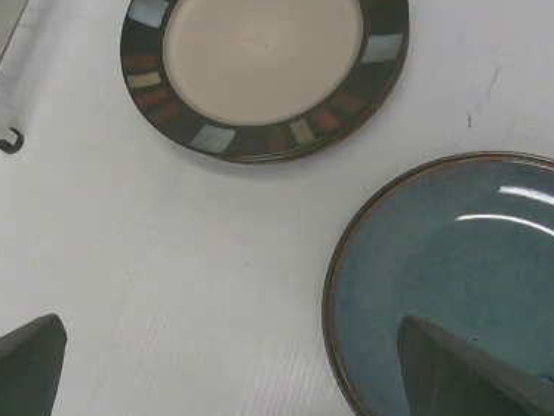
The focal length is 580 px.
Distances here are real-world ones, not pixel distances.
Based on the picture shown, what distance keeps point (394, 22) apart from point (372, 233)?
0.16m

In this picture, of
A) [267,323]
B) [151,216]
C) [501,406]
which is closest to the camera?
[501,406]

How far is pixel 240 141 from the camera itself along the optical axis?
43.0 cm

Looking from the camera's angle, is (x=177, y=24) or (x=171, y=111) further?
(x=177, y=24)

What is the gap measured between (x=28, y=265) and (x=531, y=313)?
1.269 ft

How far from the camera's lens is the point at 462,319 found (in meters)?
0.39

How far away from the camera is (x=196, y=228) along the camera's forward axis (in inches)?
18.12

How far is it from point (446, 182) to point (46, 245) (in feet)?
1.06

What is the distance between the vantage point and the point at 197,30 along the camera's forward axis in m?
0.48

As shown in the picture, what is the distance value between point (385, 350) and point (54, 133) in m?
0.34

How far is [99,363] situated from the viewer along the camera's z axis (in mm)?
434

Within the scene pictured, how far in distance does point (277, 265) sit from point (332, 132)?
0.11 m

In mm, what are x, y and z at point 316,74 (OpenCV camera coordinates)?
(29, -100, 455)

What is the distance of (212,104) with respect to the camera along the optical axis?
460mm

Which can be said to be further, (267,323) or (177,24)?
(177,24)

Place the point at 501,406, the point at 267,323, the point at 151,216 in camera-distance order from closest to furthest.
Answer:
the point at 501,406 < the point at 267,323 < the point at 151,216

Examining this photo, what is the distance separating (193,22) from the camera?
0.49 metres

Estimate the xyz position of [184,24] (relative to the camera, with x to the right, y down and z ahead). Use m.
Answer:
(-0.077, -0.150, 0.485)

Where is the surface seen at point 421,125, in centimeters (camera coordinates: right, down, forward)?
(11.0, -6.3, 46.1)

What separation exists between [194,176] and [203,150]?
0.178 feet

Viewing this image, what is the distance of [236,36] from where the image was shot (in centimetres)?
48.0

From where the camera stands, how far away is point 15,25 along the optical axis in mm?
507

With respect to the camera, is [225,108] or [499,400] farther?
[225,108]
